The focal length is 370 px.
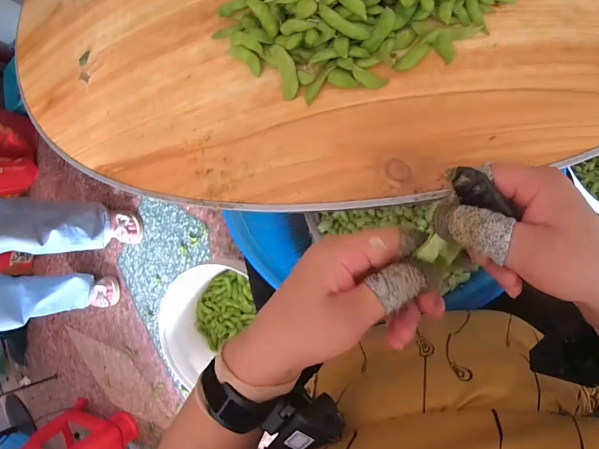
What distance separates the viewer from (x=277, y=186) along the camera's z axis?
0.926 ft

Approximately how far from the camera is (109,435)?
1.238 m

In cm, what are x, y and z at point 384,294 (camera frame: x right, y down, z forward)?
(4.7, 3.9, 20.1)

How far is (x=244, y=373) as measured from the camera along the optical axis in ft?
0.721

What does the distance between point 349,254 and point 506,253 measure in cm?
8.7

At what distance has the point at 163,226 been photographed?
1.193 metres

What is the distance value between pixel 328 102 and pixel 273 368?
19.4cm

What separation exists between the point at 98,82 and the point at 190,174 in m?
0.182

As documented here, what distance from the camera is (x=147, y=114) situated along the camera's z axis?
1.059 feet

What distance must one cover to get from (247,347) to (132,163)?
21.5 cm

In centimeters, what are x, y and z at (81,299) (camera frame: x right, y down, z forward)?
(-80.5, 24.8, 116.7)

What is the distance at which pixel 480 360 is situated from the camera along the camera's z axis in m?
0.252

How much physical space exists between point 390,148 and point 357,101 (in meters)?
0.045

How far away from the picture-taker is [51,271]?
1.360 meters

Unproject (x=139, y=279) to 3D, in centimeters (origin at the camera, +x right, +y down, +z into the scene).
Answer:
(-57.3, 18.2, 122.7)

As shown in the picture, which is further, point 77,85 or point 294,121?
point 77,85

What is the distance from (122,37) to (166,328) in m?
0.605

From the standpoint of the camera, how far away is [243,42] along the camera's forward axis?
28.8 cm

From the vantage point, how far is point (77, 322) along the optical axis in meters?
1.321
